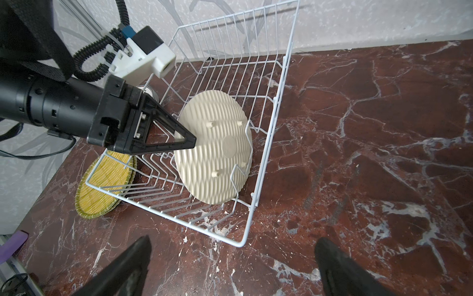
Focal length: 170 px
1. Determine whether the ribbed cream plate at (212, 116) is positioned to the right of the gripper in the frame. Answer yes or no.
no
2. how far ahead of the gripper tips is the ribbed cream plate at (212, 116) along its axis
0.188 metres
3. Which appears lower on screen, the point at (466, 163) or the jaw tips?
the jaw tips
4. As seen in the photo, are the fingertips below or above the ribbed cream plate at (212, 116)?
below
